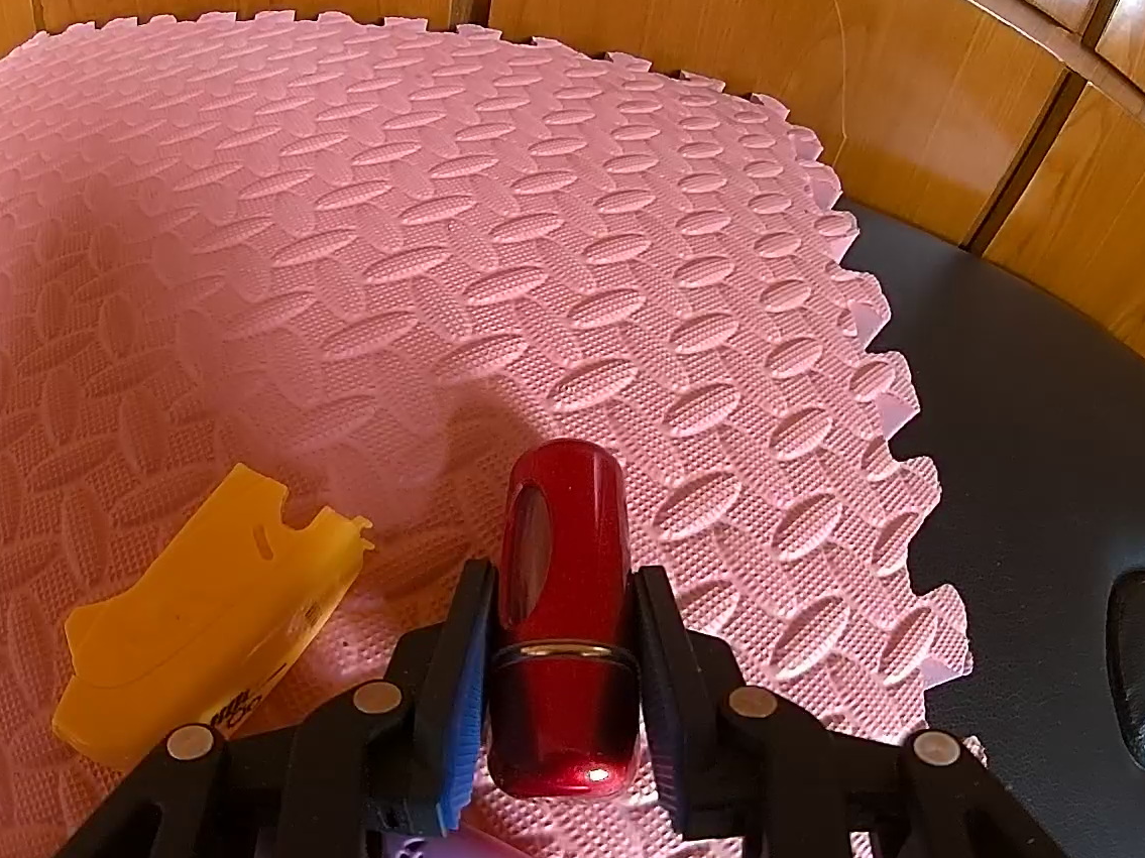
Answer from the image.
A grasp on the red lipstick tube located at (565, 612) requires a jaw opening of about 24 millimetres.
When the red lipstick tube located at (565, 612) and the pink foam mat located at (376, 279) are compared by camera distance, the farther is the pink foam mat.
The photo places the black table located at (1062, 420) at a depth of 226 millimetres.
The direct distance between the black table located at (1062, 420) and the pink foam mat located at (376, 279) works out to 301 millimetres.
